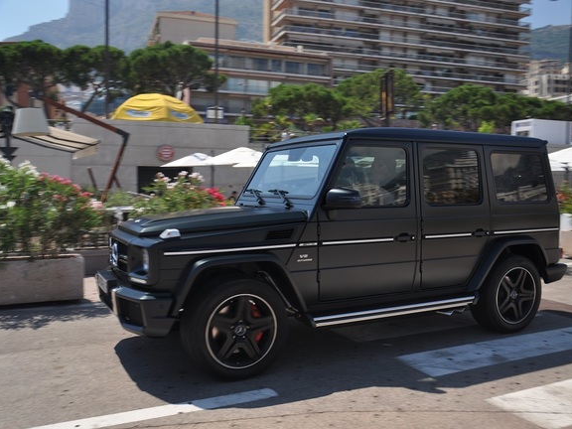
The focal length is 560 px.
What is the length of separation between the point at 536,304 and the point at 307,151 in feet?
9.94

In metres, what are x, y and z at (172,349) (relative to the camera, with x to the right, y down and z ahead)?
(-1.06, 1.25, 5.17)

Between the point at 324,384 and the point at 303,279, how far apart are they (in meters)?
0.85

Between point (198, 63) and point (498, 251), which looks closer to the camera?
point (498, 251)

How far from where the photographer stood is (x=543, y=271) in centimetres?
605

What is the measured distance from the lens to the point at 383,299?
4.99 metres

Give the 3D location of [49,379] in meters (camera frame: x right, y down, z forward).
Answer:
(-1.90, 1.33, 4.45)

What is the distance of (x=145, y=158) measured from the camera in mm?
24804

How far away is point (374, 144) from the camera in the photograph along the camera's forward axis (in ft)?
16.5

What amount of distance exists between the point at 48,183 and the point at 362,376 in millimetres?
4774

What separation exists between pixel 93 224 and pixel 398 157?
4.28 m

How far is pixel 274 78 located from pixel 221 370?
78.2 metres

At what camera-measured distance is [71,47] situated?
163 ft

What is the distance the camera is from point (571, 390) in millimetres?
4340

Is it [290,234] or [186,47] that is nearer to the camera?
[290,234]

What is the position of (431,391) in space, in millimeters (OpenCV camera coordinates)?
(1116, 1360, 4276)

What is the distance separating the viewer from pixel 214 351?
426 cm

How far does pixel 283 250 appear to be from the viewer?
4.50 m

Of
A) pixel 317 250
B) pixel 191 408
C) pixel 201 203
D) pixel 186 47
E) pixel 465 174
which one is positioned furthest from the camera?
pixel 186 47

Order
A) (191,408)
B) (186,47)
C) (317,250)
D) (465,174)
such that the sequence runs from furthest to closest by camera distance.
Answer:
(186,47), (465,174), (317,250), (191,408)

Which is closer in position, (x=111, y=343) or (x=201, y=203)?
(x=111, y=343)

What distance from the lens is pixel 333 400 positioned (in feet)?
13.4

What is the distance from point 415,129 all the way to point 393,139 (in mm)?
290
